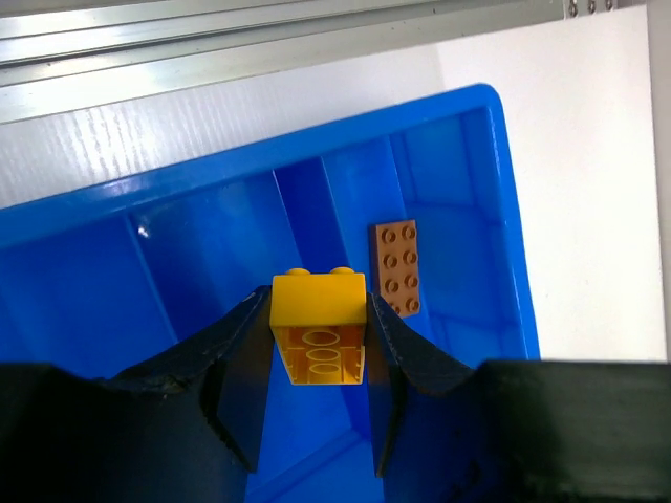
Identify the one closer to the camera: the yellow brick located at x=319, y=333 or pixel x=208, y=449.
Pixel x=208, y=449.
Quick one: depth of pixel x=338, y=403? In centimetres, please.
Roughly 26.4 cm.
What depth would a depth sensor at the camera report for pixel x=315, y=283? In centimetres, please.
Roughly 13.9 cm.
